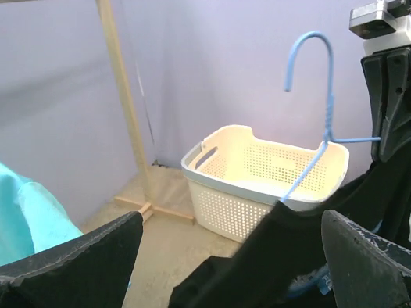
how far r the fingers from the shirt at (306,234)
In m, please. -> 0.179 meters
